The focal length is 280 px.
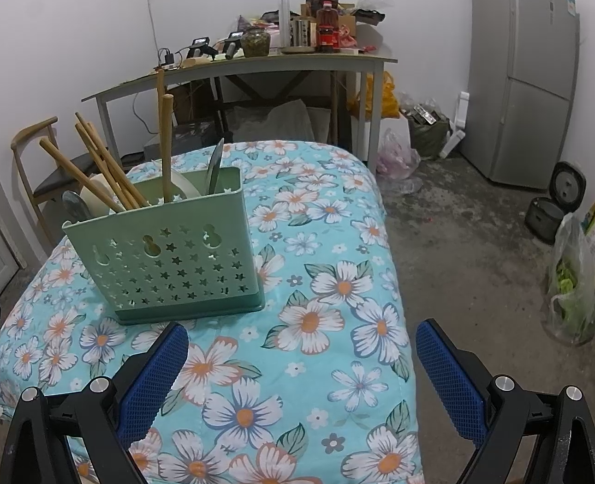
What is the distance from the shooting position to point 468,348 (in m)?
0.733

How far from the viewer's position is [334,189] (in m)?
0.468

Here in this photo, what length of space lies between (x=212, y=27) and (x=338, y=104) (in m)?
1.202

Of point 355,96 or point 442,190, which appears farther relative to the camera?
point 355,96

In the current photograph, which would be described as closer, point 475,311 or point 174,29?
point 475,311

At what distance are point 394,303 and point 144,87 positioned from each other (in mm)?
1064

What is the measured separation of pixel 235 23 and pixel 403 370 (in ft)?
6.489

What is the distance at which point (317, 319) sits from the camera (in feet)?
0.896

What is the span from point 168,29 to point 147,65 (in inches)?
13.71

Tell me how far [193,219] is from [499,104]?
74.90 inches

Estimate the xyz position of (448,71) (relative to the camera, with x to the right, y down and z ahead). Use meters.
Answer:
(1.126, -1.292, 1.630)

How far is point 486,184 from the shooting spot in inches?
60.76

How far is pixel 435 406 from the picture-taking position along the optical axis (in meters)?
0.616

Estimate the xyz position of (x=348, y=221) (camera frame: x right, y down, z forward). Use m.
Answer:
(0.071, -0.028, 0.395)

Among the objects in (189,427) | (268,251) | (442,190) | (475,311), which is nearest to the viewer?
(189,427)

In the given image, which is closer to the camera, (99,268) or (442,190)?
(99,268)

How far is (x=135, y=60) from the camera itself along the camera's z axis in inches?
62.47

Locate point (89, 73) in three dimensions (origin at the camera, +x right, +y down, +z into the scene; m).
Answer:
(-1.316, -1.064, 1.186)

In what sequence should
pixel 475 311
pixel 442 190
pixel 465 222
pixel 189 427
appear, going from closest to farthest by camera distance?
pixel 189 427
pixel 475 311
pixel 465 222
pixel 442 190

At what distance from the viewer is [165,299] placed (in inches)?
10.62

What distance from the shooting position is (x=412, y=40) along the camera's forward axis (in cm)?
155.2

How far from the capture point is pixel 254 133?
1.271 m

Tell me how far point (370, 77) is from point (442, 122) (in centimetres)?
57.1
